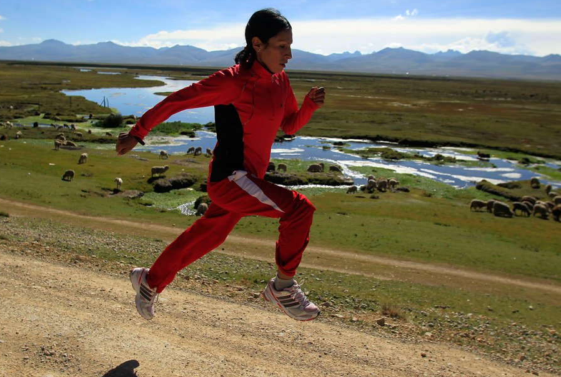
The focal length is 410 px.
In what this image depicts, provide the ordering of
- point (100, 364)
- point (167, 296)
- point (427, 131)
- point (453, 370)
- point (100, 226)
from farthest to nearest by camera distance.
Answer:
point (427, 131), point (100, 226), point (167, 296), point (453, 370), point (100, 364)

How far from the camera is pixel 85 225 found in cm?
1435

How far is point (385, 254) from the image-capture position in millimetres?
14466

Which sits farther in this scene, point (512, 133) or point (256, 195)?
point (512, 133)

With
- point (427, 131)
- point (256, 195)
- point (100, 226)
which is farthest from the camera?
point (427, 131)

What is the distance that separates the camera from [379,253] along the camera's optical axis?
47.7ft

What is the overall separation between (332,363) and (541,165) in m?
41.9

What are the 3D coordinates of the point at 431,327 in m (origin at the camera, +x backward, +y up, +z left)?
(-7.94, -2.63, -2.86)

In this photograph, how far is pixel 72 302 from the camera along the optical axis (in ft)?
19.3

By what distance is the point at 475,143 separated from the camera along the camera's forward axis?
154 feet

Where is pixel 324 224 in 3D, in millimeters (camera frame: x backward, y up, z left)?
(-18241, -1577, -1934)

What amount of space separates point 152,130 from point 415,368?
148ft

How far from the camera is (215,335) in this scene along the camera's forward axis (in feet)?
18.3

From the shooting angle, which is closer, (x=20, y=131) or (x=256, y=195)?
(x=256, y=195)

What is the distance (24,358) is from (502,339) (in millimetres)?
7923

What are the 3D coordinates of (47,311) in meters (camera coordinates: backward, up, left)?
(-5.43, -1.64, 3.10)

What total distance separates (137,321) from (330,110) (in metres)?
66.4

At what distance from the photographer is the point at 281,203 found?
11.3 ft

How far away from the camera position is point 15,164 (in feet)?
81.7

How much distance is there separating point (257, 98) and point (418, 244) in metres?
13.7

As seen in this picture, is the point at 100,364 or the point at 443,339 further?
the point at 443,339

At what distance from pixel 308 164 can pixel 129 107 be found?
132 feet

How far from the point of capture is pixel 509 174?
35628mm
